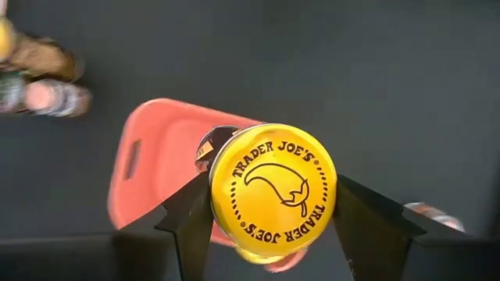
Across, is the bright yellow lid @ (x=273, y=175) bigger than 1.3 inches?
Yep.
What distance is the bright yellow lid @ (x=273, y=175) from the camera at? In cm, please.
Looks like 9.1 centimetres.
